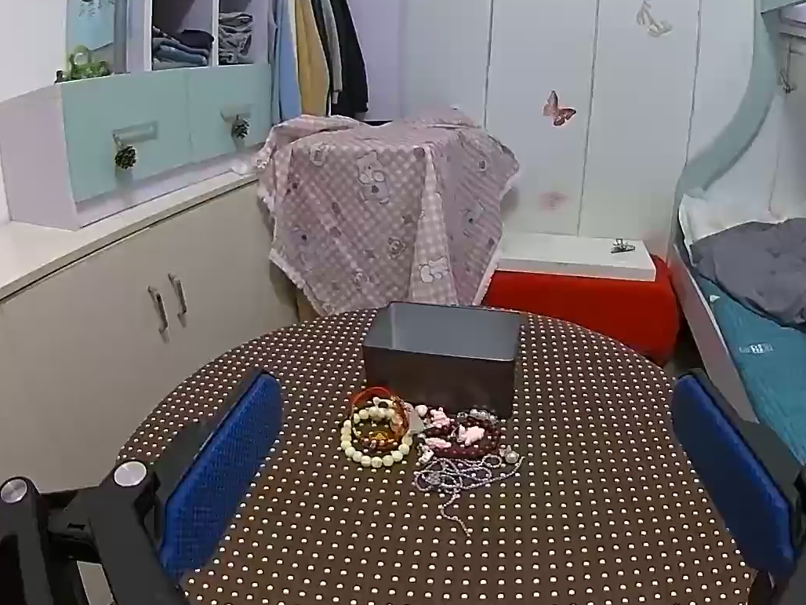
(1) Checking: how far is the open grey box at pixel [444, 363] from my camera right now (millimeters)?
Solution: 424
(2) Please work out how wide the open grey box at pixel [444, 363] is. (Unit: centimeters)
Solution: 14.1
